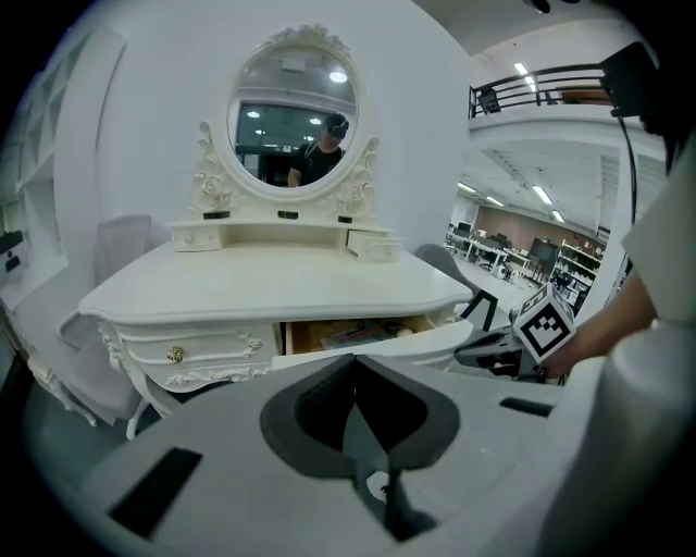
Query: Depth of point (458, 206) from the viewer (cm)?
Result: 456.4 centimeters.
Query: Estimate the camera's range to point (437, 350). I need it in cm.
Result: 24.2 centimeters.
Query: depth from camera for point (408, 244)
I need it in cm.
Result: 77.9 centimeters.
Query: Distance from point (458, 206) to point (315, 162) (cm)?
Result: 576.4 centimeters.
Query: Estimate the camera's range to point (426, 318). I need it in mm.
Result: 370 millimeters.
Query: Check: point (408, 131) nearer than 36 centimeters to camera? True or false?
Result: False.
